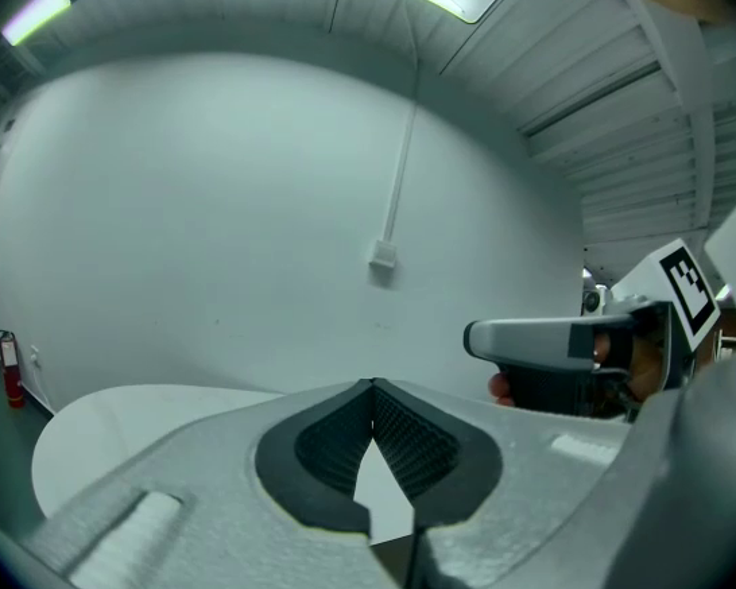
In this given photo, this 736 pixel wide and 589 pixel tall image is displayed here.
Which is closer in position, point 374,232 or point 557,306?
point 374,232

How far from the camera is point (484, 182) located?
90.0cm

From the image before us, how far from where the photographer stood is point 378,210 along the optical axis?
2.444ft

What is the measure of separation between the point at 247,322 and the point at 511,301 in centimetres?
127.3

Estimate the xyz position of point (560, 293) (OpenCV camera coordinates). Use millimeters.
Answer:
(1464, 10, 1197)

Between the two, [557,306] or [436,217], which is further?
[557,306]

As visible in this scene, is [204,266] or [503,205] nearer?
[204,266]

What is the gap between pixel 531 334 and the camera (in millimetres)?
101

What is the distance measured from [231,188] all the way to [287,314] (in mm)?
491

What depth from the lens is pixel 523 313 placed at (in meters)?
1.050

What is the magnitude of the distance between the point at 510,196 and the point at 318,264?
1.148 m

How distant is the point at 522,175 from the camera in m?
1.003

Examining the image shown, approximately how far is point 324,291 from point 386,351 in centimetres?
33.6

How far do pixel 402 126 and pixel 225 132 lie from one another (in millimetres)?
744

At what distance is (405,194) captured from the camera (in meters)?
0.773

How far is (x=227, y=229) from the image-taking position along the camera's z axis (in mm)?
597

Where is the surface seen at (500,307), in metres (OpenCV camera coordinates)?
(0.715, 0.080, 0.978)

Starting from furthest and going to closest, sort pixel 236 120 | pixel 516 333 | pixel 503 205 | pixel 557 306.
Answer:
1. pixel 557 306
2. pixel 503 205
3. pixel 236 120
4. pixel 516 333

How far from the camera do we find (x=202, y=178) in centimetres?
54.9

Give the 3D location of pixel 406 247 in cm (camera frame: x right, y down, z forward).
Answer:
(15.3, -18.9, 78.9)

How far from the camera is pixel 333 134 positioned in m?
0.670

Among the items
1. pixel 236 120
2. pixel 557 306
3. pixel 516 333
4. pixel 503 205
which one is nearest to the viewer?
pixel 516 333

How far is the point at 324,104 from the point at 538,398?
1.065m
